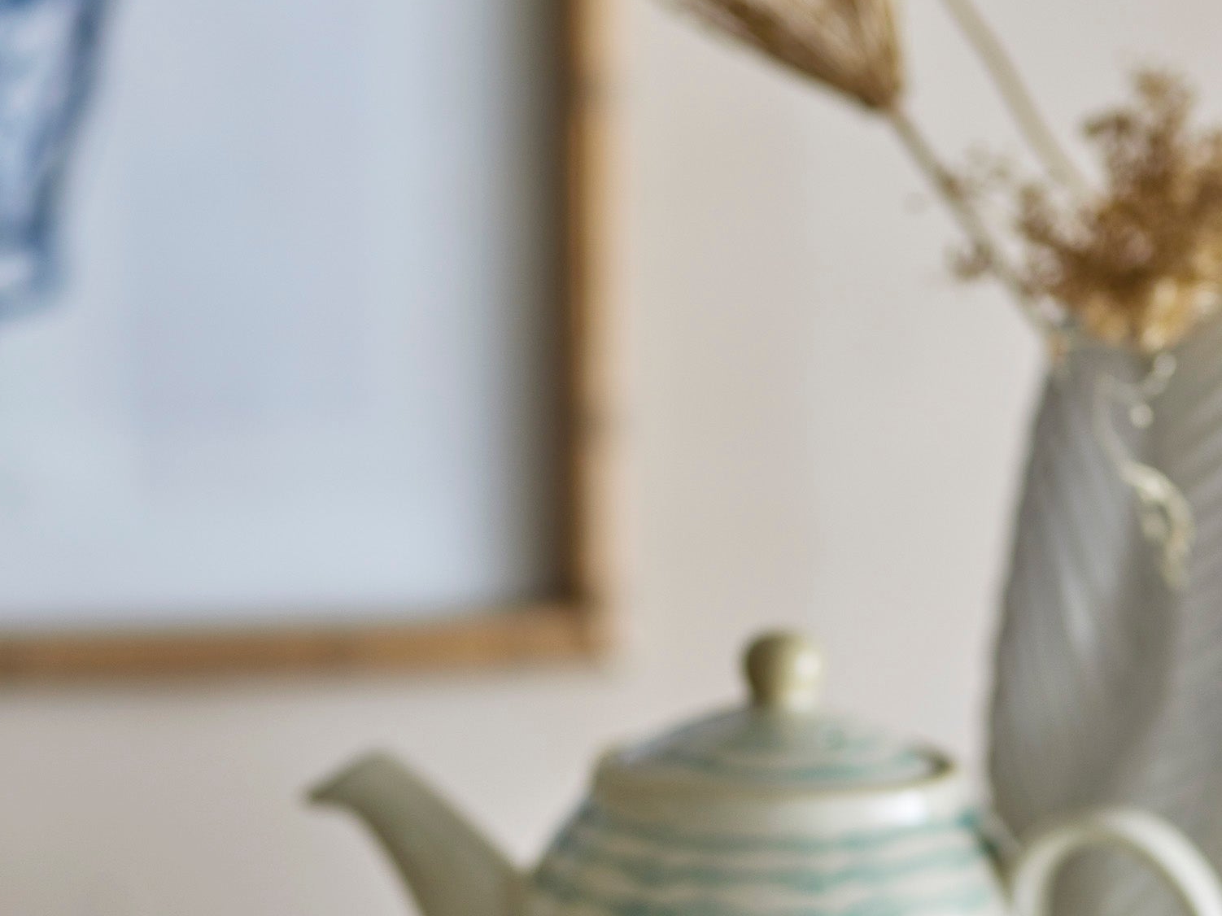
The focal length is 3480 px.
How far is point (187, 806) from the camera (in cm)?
118.7
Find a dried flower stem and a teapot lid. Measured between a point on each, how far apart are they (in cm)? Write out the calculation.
Dried flower stem: pixel (968, 19), depth ≈ 92.5 cm
Teapot lid: pixel (778, 752), depth ≈ 84.2 cm
Offset in the image plane ≈ 20.2 cm
Depth offset = 92.5 − 84.2 = 8.3 cm
Total distance = √(offset in the image plane² + depth offset²) = √(20.2² + 8.3²) = 21.8 cm
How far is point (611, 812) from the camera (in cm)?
85.0
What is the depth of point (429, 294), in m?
1.190
